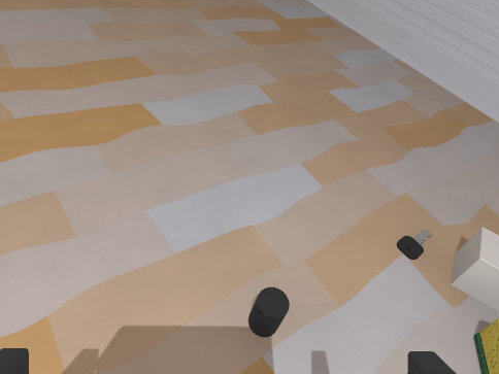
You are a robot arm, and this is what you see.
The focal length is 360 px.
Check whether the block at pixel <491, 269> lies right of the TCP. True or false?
true
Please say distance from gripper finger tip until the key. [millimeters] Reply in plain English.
roughly 250 millimetres
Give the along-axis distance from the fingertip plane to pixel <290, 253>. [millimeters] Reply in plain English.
Roughly 177 millimetres ahead of the tips.
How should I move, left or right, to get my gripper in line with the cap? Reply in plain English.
Right!
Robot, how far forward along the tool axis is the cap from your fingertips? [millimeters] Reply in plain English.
111 millimetres.
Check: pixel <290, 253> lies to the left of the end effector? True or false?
false
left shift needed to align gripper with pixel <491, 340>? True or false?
false
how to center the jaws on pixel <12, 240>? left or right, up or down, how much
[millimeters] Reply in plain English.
That's 146 millimetres left and 4 millimetres up.
